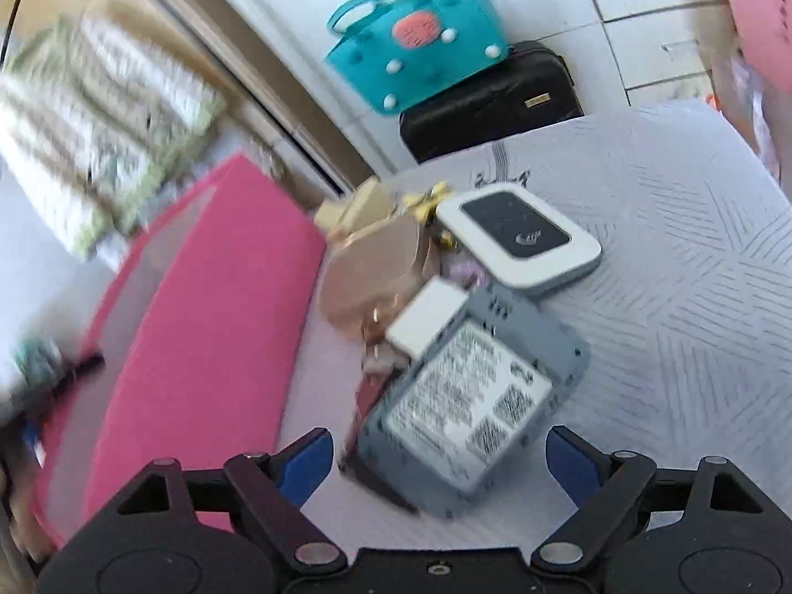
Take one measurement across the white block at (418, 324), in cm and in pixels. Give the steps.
Real size: about 4.2 cm
Edges: (399, 349), (452, 284)
Size in pixels = sqrt((452 - 399)^2 + (349 - 284)^2) = 84 px
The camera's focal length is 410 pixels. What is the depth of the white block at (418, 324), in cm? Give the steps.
Depth = focal length * real size / size in pixels = 410 * 4.2 / 84 = 20.5 cm
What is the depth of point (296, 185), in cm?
126.3
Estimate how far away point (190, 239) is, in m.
0.208
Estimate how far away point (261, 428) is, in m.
0.233
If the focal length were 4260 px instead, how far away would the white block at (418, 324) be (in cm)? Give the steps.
Depth = focal length * real size / size in pixels = 4260 * 4.2 / 84 = 213.0 cm
